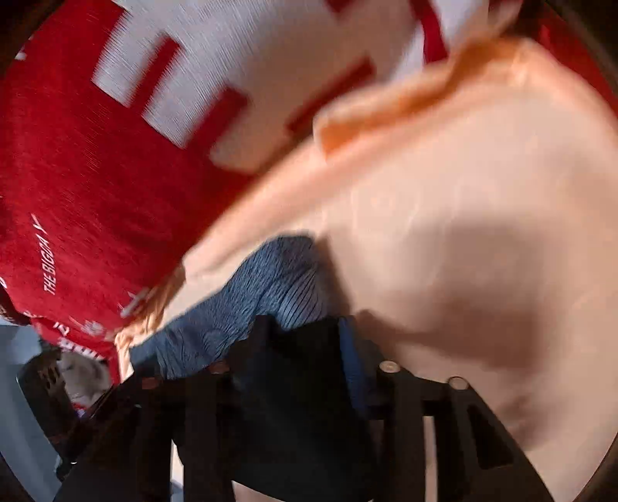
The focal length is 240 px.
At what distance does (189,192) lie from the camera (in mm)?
161

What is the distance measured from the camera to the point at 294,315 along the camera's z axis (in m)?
0.119

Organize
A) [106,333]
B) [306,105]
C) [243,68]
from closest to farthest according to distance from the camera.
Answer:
[243,68] < [306,105] < [106,333]

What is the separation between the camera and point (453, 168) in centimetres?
10.9

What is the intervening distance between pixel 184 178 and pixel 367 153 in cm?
12.5

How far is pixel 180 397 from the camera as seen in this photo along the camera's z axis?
0.064m

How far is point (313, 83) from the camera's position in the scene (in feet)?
0.369

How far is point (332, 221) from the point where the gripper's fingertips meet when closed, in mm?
69

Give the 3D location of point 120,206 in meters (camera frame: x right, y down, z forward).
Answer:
(-0.142, -0.043, 0.141)

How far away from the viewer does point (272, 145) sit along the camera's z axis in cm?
15.3

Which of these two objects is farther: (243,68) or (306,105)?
(306,105)

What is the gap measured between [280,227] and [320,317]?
0.079m

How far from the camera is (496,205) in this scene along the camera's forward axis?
9.4 cm

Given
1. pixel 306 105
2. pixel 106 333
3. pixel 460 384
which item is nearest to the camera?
pixel 460 384

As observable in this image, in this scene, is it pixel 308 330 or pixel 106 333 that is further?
pixel 106 333

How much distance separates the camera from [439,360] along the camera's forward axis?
104 millimetres

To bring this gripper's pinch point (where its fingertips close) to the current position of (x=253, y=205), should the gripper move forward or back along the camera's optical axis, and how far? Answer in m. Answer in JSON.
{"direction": "forward", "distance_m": 0.043}

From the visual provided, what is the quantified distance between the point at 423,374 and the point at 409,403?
62 millimetres

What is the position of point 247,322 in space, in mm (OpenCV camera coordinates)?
(-35, 38, 142)

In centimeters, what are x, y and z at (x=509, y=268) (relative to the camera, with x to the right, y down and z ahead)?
(10.5, 0.3, 8.8)

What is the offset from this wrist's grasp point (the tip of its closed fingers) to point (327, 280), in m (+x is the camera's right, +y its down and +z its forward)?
(0.013, -0.025, 0.015)

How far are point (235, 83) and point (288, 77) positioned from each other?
0.029m

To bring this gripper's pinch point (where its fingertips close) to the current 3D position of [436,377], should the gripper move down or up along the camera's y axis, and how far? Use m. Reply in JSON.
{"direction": "down", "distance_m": 0.026}

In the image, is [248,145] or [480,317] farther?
[248,145]

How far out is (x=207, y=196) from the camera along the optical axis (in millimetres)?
172

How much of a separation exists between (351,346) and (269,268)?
0.063 metres

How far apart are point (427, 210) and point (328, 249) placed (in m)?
0.066
